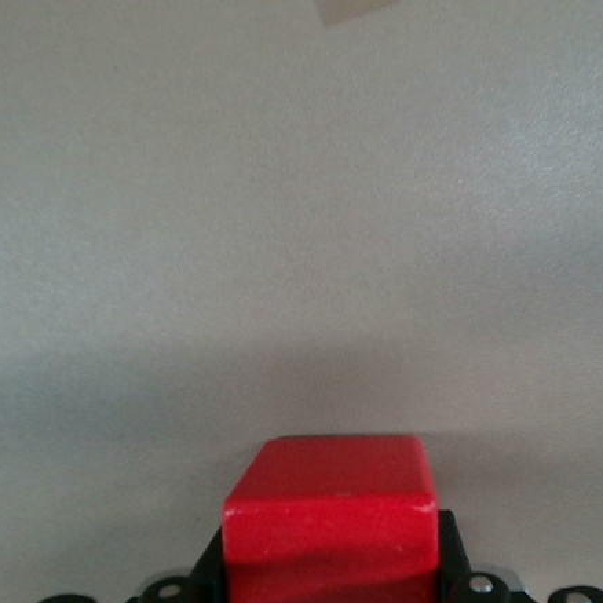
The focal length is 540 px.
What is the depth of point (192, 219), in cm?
15.3
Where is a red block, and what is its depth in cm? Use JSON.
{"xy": [332, 516], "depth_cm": 12.0}
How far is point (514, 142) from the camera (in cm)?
15.2
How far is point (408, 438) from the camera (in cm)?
15.9
